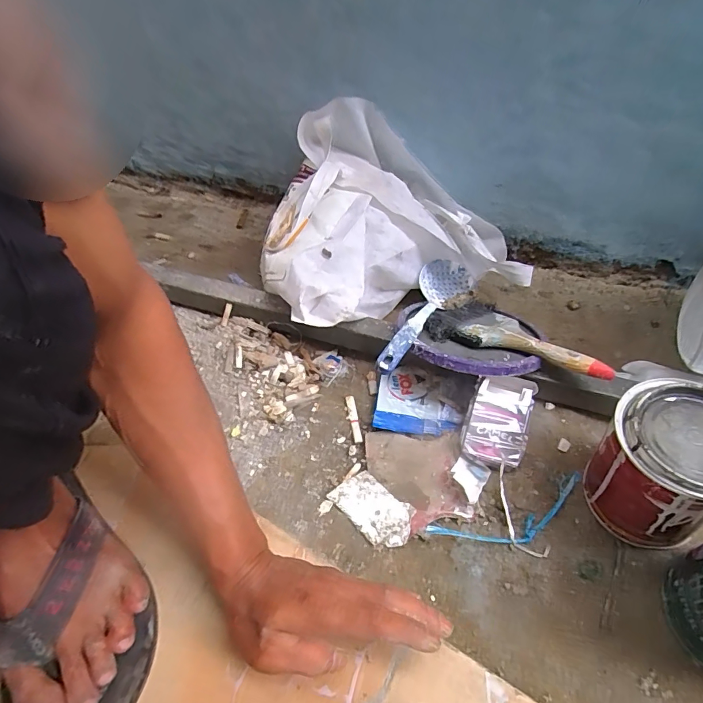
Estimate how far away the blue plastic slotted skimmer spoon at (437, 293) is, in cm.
52.4
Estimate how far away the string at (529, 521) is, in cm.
41.0
